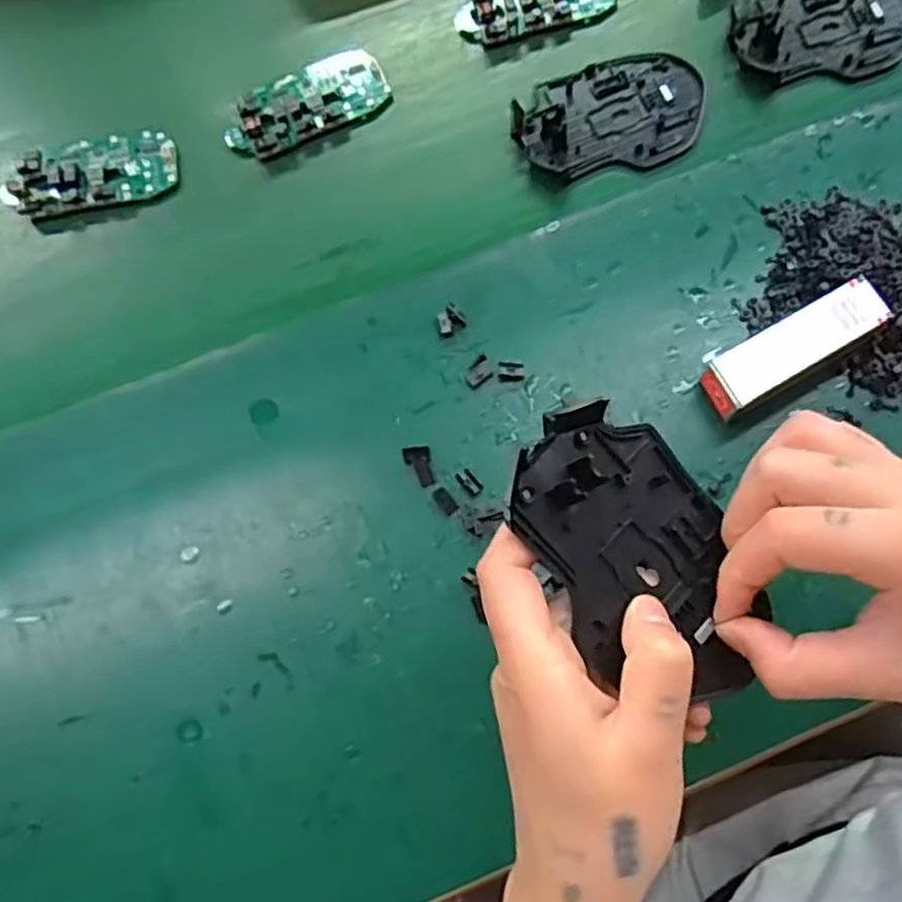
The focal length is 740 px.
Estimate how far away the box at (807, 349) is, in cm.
38.0
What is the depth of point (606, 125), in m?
0.422
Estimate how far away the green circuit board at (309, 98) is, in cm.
43.5
